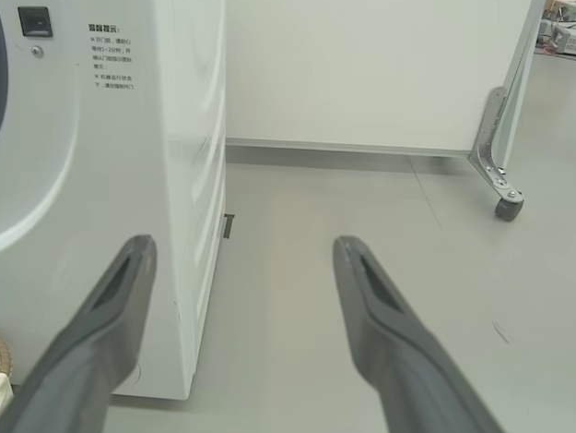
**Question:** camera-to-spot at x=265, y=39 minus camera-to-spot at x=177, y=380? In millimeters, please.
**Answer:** 457 mm

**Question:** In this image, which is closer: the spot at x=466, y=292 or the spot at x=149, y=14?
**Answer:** the spot at x=149, y=14

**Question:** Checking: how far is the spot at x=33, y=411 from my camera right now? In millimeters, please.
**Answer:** 58 mm

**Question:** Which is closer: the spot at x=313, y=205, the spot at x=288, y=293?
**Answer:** the spot at x=288, y=293

